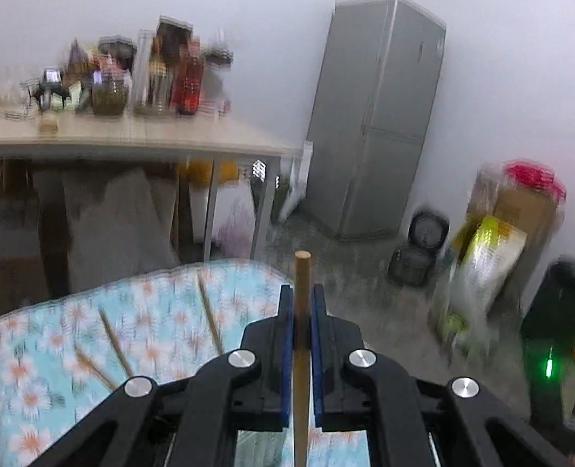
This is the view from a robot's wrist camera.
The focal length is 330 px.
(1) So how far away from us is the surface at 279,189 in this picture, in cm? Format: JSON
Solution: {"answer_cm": 210.9}
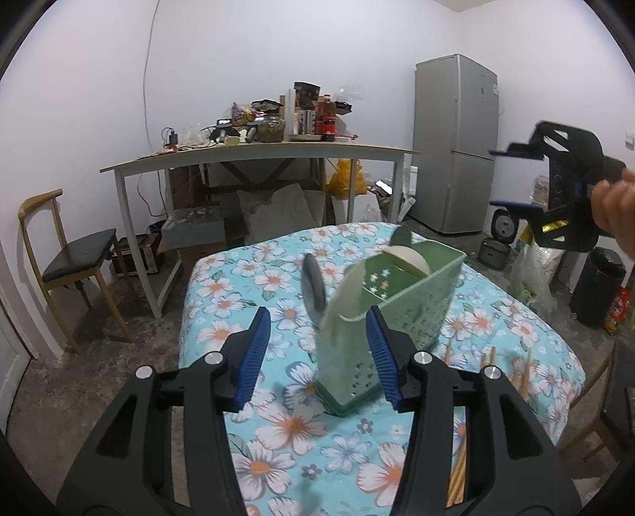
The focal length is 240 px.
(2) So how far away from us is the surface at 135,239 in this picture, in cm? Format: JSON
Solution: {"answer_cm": 79.5}
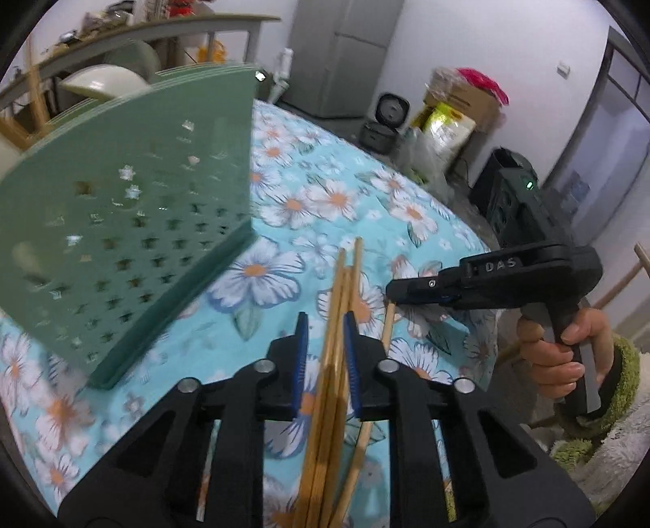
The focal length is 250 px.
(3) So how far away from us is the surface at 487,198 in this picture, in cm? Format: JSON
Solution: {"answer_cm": 136.7}
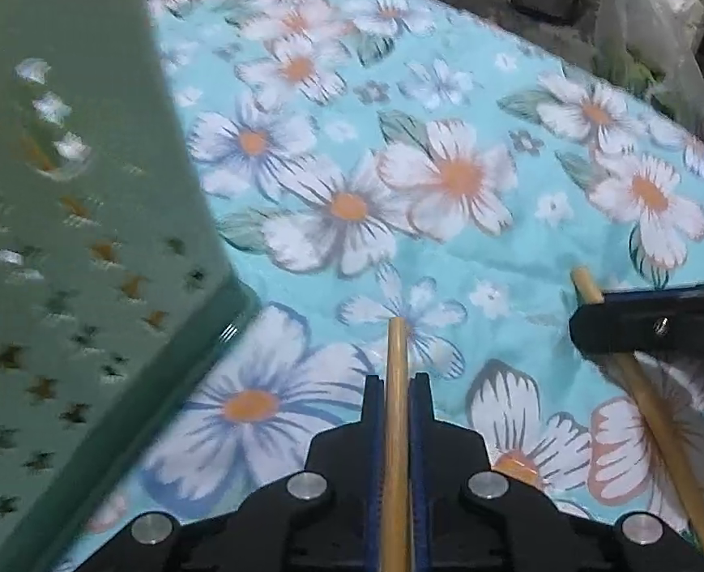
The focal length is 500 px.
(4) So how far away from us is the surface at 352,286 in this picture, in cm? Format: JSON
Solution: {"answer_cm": 18.0}
